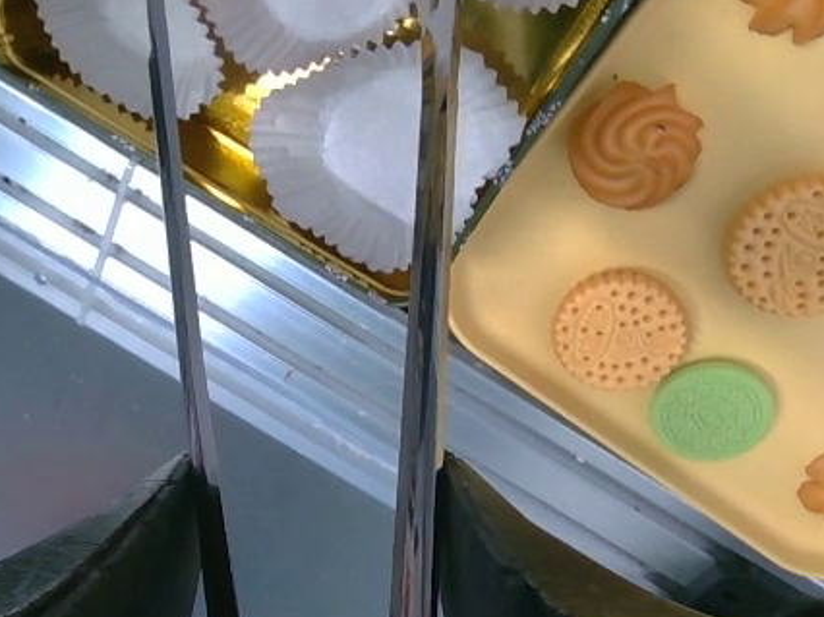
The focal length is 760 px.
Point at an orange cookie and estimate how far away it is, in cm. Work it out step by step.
Position in the image: (621, 323)
Opposite edges: (554, 329), (687, 329)
Size in the image = 687 - 554 = 133 px
True size ≈ 4.7 cm
Distance from the camera = focal length × true size / size in the image = 760 × 4.7 / 133 = 26.9 cm
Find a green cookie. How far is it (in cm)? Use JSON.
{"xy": [714, 407], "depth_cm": 28.9}
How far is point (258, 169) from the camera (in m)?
0.266
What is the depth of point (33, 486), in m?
0.424
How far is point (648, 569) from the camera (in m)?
0.349
